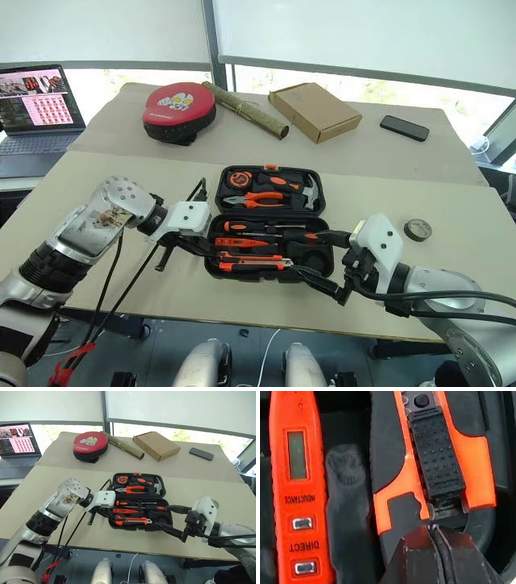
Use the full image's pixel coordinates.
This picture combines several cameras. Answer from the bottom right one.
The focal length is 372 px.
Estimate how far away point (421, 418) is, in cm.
11.7
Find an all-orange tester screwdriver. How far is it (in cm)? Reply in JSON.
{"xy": [295, 471], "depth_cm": 12.0}
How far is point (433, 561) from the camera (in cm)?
7.6
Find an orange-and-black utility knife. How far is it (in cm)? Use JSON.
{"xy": [424, 424], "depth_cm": 11.7}
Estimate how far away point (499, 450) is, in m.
0.124
